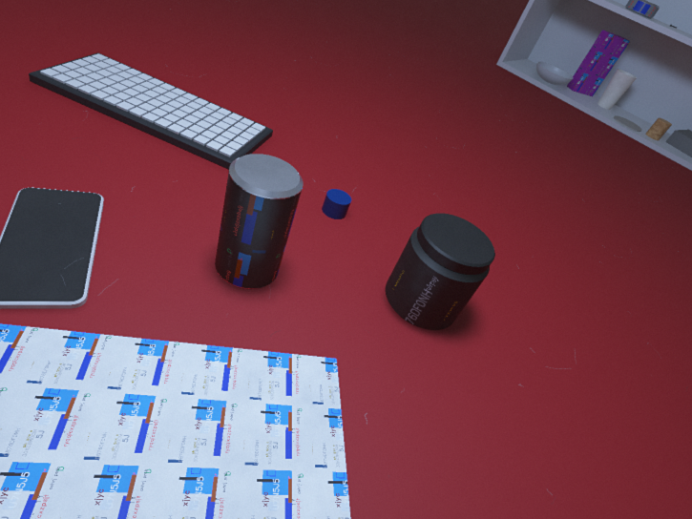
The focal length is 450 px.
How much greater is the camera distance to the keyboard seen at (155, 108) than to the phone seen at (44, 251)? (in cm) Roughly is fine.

The keyboard seen at (155, 108) is 22 cm farther back.

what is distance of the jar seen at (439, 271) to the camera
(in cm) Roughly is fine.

Approximately 43 cm.

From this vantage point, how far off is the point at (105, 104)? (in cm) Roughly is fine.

Approximately 60 cm.

